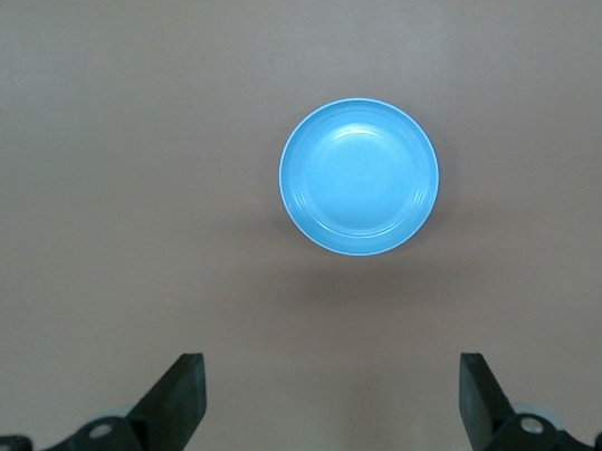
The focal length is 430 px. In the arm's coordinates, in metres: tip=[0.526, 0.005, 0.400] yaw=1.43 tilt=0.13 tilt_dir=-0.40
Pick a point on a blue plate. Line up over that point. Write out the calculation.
Blue plate: pixel (359, 176)
Where the gripper would land: (362, 181)
Error right in the picture ≈ -0.004 m
Error up in the picture ≈ 0.006 m
Picture right, in the arm's axes = (cos(yaw), sin(yaw)) = (cos(1.43), sin(1.43)) = (0.140, 0.990)
Picture up, in the arm's axes = (-sin(yaw), cos(yaw)) = (-0.990, 0.140)
Move = error right × picture right + error up × picture up = -0.004 × (0.140, 0.990) + 0.006 × (-0.990, 0.140) = (-0.006, -0.003) m
New position = tip + move = (0.526, 0.005) + (-0.006, -0.003) = (0.520, 0.002) m
Distance to move = √((-0.006)² + (-0.003)²) = 0.007 m
Lined up before moving (within 0.02 m)? 0.007 < 0.02, so yes
